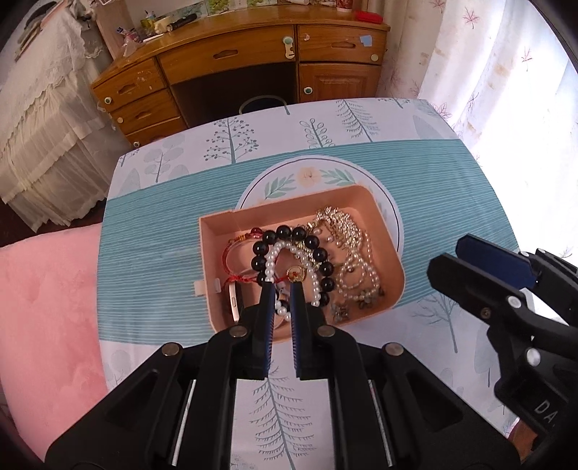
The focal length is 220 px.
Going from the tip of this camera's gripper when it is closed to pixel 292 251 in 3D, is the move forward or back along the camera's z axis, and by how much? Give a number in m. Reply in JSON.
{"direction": "forward", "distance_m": 0.096}

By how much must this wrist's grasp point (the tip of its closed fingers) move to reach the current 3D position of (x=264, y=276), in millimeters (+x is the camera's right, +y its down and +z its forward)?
(-16, 9, 63)

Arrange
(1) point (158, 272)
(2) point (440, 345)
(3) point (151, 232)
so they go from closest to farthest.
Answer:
(2) point (440, 345) < (1) point (158, 272) < (3) point (151, 232)

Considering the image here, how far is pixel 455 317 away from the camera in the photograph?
0.19 metres

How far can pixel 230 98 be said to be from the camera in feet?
2.56

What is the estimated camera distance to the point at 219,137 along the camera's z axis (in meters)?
0.33

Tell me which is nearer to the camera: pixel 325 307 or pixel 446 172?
pixel 325 307

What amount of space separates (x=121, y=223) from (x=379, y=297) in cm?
36.7

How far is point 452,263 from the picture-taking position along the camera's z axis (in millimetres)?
78

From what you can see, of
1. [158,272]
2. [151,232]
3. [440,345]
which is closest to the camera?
[440,345]

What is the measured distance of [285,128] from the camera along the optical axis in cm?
32.6

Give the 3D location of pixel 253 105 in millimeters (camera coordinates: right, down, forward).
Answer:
(-134, -550, 895)

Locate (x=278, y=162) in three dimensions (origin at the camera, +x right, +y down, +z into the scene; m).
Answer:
(-0.006, -0.090, 0.298)

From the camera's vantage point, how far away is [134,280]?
24.0cm

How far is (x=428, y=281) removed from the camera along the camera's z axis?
214 millimetres

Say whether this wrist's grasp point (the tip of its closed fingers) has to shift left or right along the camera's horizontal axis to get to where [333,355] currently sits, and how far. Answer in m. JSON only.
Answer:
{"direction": "right", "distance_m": 0.017}

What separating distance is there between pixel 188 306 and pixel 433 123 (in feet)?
1.66

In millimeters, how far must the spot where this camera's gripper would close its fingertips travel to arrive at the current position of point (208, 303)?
85

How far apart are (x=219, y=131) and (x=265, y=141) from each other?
0.294ft

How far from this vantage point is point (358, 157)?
29.3cm

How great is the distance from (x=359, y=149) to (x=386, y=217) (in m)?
0.11

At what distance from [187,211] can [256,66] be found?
69.0 centimetres

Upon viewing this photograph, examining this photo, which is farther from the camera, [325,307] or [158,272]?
[158,272]

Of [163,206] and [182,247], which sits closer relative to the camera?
[182,247]

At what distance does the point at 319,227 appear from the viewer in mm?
248

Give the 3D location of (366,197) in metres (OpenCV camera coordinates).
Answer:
(0.088, -0.031, 0.221)

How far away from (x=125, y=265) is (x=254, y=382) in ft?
0.74
